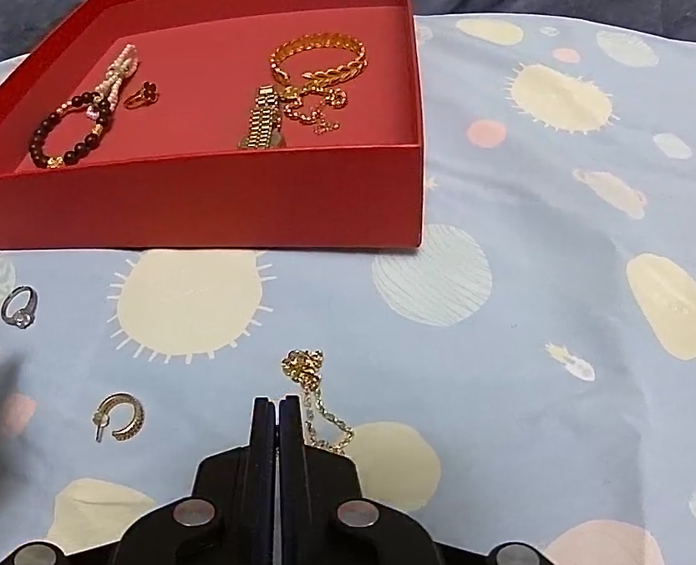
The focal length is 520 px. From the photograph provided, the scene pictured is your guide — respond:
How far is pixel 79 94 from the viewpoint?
30.6 cm

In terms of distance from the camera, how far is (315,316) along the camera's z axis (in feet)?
0.612

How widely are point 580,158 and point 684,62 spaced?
17.9 centimetres

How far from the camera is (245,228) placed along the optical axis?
0.195 meters

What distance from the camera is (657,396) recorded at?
15.5 centimetres

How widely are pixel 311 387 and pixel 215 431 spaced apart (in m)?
0.035

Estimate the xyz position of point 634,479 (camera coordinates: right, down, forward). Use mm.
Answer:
(94, 62, 138)

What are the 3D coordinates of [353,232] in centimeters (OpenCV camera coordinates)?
(0.2, -1.9, 19.1)

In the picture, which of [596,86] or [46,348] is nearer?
[46,348]

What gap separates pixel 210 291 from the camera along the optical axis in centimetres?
19.5

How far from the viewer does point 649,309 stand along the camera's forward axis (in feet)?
0.577

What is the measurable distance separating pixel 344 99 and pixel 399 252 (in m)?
0.103

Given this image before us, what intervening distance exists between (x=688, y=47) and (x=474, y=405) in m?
0.351

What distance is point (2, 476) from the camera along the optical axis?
147 millimetres

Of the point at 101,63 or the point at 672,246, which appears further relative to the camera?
the point at 101,63

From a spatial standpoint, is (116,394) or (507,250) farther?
(507,250)

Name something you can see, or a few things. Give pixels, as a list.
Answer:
- gold chain [317, 396]

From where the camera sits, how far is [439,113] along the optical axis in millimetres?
255
